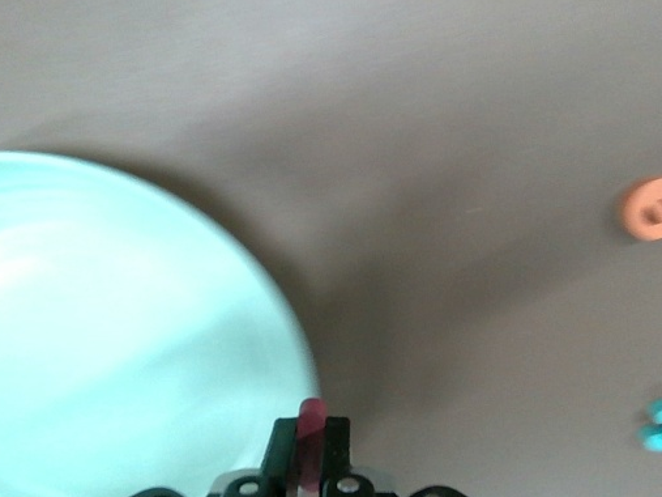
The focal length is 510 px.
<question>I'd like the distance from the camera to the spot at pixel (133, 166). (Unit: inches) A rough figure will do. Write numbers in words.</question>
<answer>eight inches</answer>
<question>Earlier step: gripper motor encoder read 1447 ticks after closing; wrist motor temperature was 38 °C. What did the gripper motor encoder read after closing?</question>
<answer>The gripper motor encoder read 1447 ticks after closing.</answer>
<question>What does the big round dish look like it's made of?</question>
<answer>Probably plastic</answer>
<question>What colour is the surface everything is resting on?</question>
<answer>Grey</answer>
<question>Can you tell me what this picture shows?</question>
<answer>A robot gripper holds a dark pinkish-red object near a large, pale turquoise plate on a grey surface, with a small orange object and a small teal one at the right edge.</answer>
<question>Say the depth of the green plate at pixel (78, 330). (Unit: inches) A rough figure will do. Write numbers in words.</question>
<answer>eight inches</answer>
